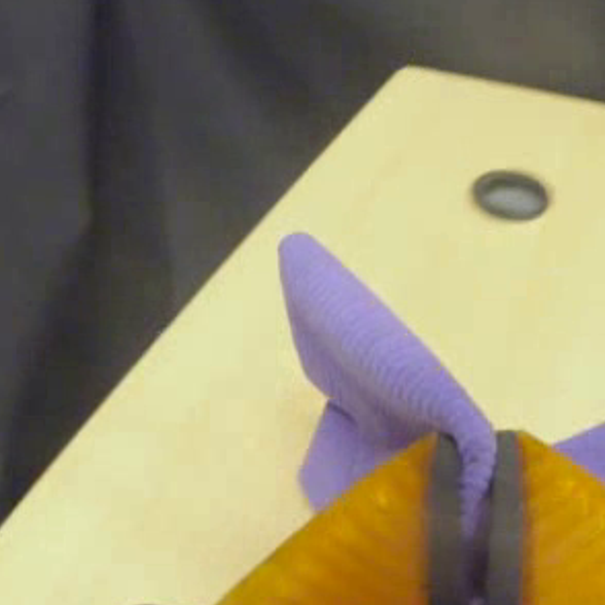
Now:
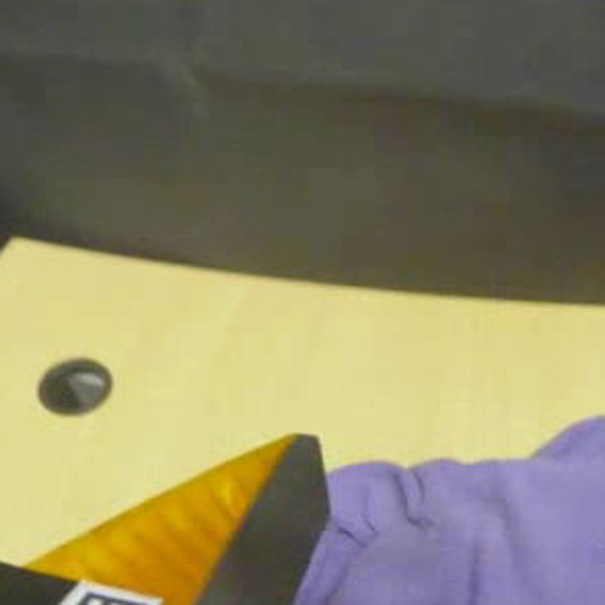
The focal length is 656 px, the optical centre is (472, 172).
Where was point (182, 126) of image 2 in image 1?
out of view
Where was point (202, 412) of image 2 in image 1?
out of view
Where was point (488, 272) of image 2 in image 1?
out of view
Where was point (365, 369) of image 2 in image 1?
out of view
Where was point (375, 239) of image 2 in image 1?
out of view
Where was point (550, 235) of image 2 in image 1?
out of view
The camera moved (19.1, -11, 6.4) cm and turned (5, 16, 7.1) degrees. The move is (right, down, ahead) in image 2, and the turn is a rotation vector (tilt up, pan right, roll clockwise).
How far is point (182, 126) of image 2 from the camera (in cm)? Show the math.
Same point in image 1: out of view, so can't triangulate
Depth by eye ≈ 47.6 cm
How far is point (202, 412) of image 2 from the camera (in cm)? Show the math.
Same point in image 1: out of view, so can't triangulate
Depth by eye ≈ 39.0 cm
